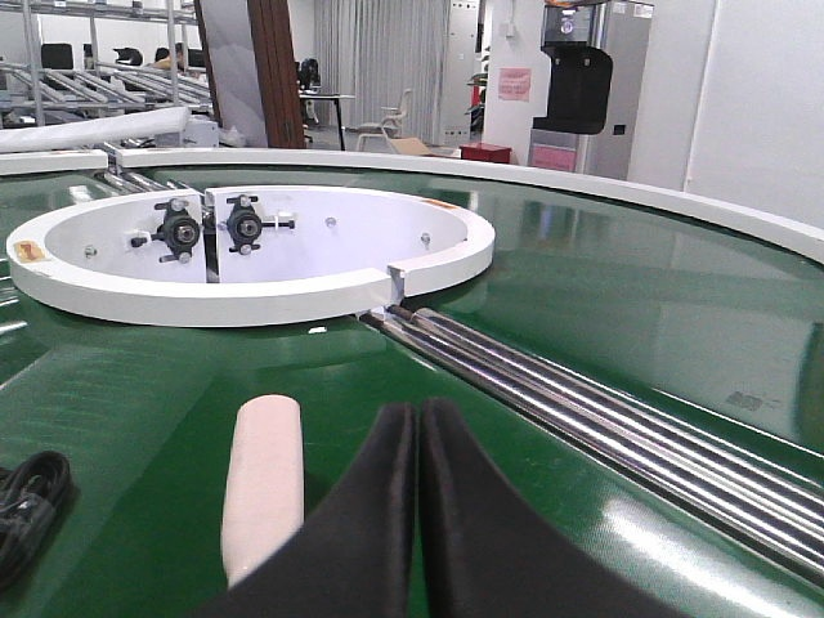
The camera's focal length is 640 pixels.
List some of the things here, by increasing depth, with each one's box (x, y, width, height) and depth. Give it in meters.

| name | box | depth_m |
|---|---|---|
| white rolled tube | [221, 395, 83, 192] | 0.314 |
| black cable bundle | [0, 451, 71, 139] | 0.366 |
| metal rod | [368, 310, 456, 275] | 0.438 |
| black metal clamp | [130, 198, 71, 66] | 1.044 |
| black metal clamp | [225, 194, 70, 61] | 1.123 |
| white rolled tube | [0, 107, 191, 46] | 1.894 |

